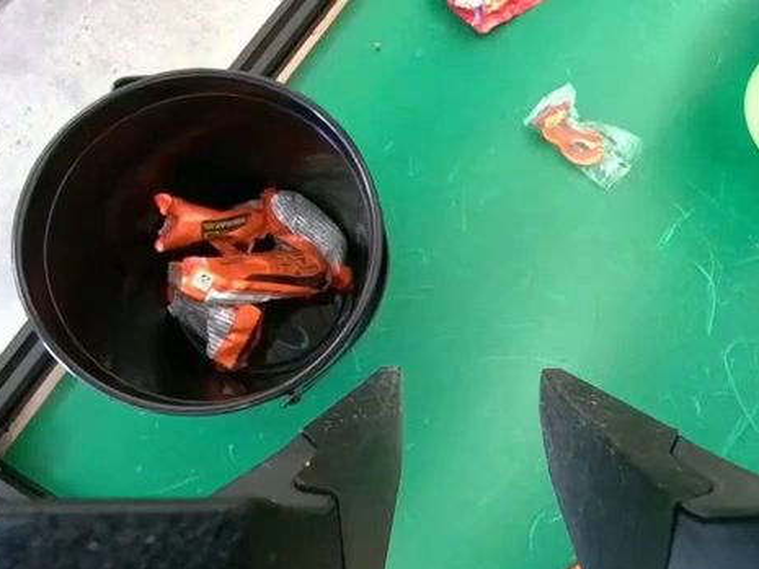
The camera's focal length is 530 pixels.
[INFO] range to the round black cup located at (x=201, y=237) (cm): 28.5
[INFO] left or right the round black cup located at (x=201, y=237): left
